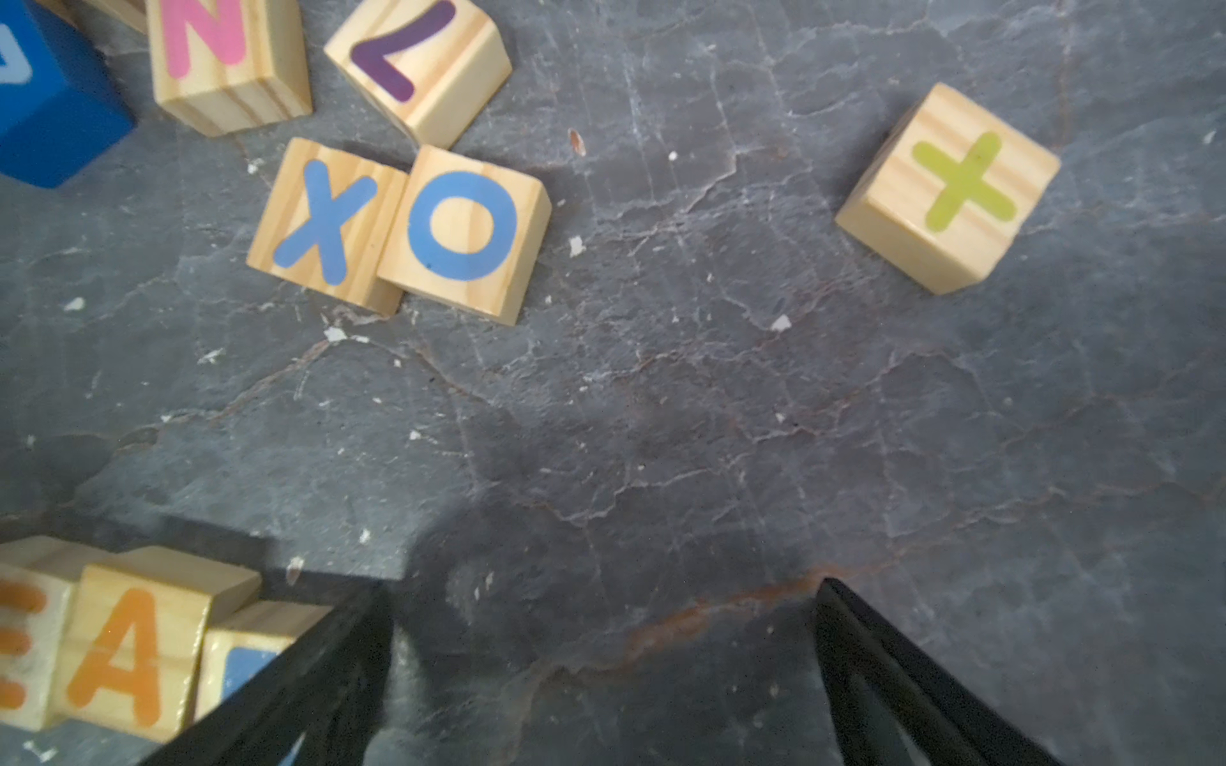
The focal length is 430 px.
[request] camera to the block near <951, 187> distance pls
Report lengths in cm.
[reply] 9.0 cm
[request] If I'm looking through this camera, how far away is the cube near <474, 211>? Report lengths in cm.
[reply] 9.5 cm
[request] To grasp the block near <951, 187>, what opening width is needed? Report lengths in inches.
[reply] 1.2 in
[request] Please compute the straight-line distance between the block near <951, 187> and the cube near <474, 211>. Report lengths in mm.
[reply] 102 mm
